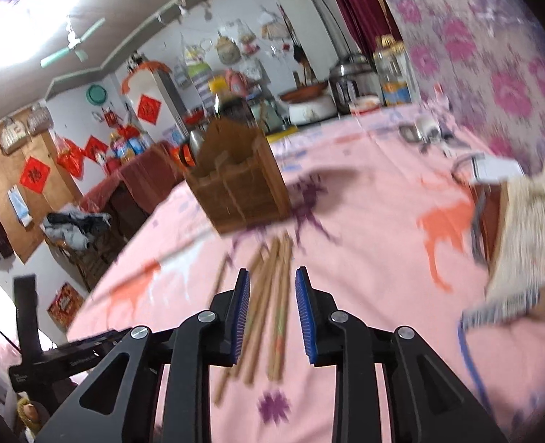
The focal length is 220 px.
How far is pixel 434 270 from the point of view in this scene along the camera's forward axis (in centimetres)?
18.2

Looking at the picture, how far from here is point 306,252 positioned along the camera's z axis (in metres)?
0.291

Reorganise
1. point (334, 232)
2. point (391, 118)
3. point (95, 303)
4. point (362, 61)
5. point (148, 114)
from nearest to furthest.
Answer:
point (334, 232)
point (95, 303)
point (391, 118)
point (362, 61)
point (148, 114)

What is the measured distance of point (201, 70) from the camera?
1822 millimetres

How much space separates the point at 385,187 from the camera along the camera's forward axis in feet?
1.057

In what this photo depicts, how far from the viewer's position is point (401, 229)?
9.59 inches

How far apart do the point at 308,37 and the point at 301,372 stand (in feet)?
8.204

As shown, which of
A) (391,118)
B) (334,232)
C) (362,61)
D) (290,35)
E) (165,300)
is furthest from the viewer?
(290,35)

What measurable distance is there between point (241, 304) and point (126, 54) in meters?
3.466

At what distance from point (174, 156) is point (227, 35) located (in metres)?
1.552

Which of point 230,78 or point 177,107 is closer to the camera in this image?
point 230,78

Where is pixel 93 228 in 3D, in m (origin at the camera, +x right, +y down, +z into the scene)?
(-1.539, 0.069, 1.444)

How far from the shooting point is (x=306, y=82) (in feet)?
6.750

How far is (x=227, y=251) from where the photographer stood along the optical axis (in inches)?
14.50

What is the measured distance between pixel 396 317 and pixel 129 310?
0.428 metres

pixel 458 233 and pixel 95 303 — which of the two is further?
pixel 95 303

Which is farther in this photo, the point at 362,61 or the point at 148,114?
the point at 148,114

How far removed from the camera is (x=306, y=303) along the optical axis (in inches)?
3.49

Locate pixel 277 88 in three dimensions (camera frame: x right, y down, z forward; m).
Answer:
(0.062, -1.513, 2.198)

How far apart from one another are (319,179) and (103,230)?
1884mm

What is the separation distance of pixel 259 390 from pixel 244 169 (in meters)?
0.291

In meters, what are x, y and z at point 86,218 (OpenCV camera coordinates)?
(-1.638, -0.018, 1.446)

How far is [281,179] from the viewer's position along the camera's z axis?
0.384 m
